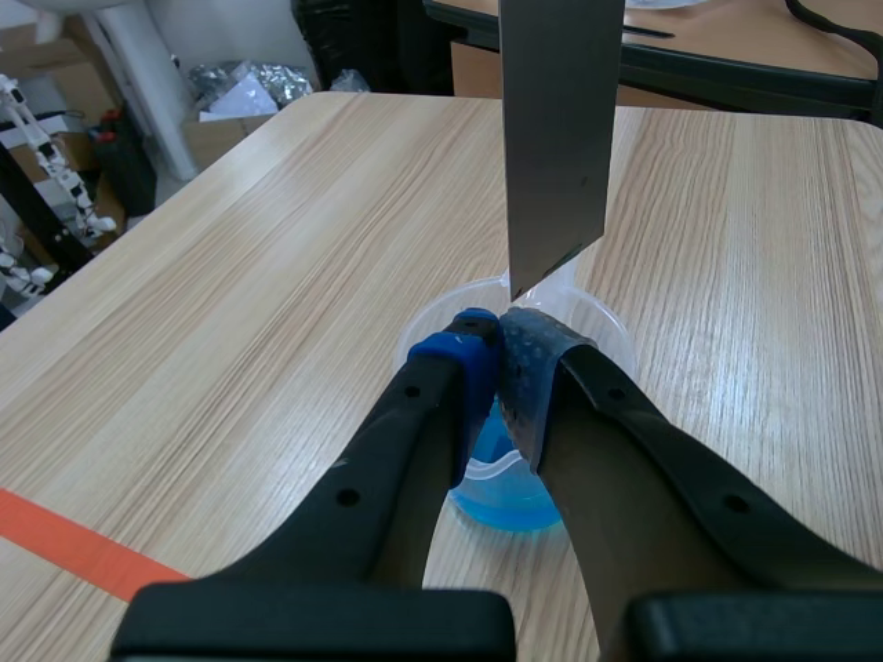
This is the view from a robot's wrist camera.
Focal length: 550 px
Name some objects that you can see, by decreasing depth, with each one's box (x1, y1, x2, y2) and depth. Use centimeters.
1. silver plastic bag: [188, 61, 313, 108]; 207.5 cm
2. cardboard box: [182, 114, 272, 170]; 203.5 cm
3. cardboard box: [0, 17, 121, 126]; 195.7 cm
4. clear plastic cup: [393, 261, 636, 531]; 21.5 cm

